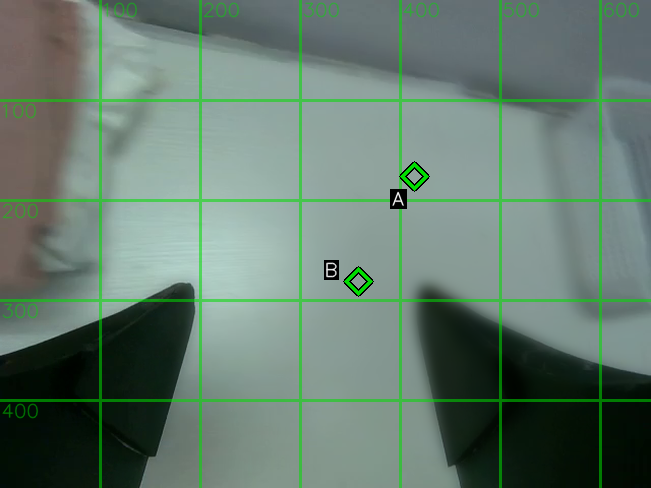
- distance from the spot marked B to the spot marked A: 0.170 metres
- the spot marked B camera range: 0.479 metres
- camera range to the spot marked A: 0.538 metres
